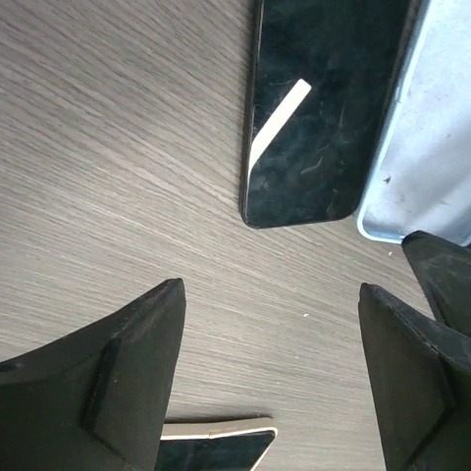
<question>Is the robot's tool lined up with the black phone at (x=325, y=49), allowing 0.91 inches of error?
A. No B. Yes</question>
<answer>A</answer>
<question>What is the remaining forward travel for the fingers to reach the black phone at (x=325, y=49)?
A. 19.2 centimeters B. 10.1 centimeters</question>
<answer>B</answer>
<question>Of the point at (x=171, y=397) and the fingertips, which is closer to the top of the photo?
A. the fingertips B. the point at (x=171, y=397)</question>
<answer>A</answer>
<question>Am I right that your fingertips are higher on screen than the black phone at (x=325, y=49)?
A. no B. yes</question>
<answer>A</answer>
